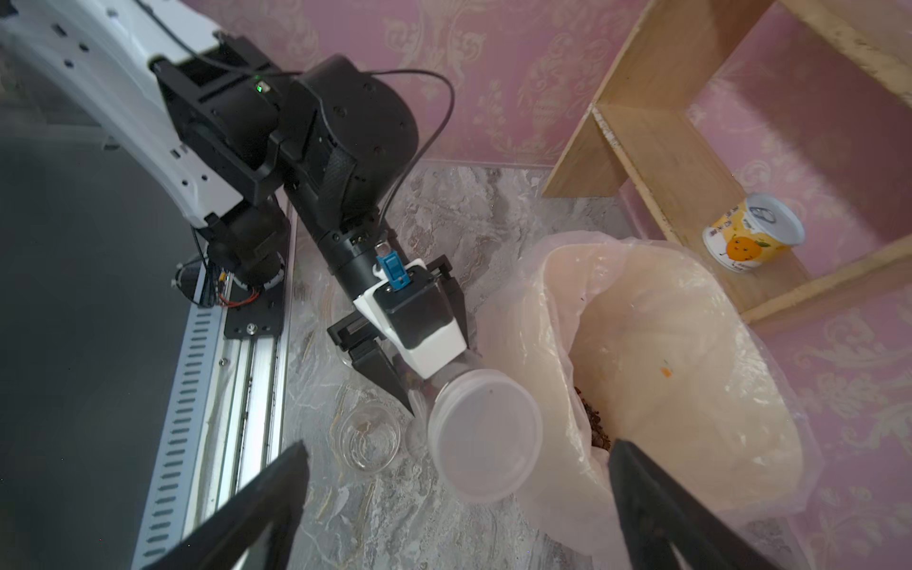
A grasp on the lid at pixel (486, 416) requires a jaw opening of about 5.3 centimeters.
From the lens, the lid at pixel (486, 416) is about 14.5 centimeters away.
